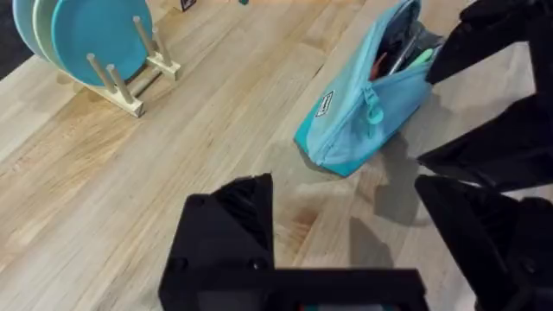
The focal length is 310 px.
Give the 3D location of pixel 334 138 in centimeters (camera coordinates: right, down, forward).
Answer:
(5.9, -1.9, 30.6)

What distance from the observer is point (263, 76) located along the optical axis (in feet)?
1.34

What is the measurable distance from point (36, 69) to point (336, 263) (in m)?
0.42

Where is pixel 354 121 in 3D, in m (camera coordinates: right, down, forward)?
(0.077, -0.036, 0.300)

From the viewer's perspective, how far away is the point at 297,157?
1.191ft

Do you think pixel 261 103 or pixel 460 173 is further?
pixel 261 103

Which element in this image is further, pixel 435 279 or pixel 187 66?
pixel 187 66

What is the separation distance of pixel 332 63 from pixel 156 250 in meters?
0.32

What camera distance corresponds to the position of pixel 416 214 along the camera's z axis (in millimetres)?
344

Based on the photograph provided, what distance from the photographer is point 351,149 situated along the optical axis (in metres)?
0.32

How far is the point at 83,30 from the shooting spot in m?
0.31

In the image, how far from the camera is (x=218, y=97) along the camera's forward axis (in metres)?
0.39

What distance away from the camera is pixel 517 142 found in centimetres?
18.3

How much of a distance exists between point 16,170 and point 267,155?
26.7 centimetres

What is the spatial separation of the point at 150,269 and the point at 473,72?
47.7 centimetres

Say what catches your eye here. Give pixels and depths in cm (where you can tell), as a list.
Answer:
- green pen (417,59)
- bag (363,117): 30.2 cm

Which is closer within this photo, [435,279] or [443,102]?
[435,279]

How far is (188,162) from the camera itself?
13.82 inches
